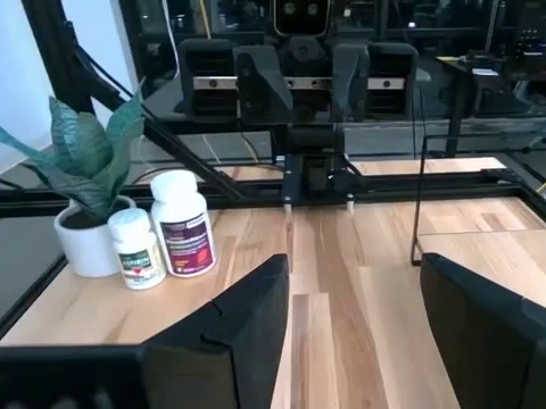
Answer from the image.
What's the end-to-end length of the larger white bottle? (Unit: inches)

5.3 inches.

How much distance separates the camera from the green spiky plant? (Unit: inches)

17.2 inches.

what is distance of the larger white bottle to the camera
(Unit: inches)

17.1 inches.

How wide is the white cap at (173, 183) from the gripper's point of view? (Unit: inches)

2.0 inches.

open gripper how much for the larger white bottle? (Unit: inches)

2.4 inches.

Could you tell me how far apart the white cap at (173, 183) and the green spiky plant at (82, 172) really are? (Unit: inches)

4.5 inches.

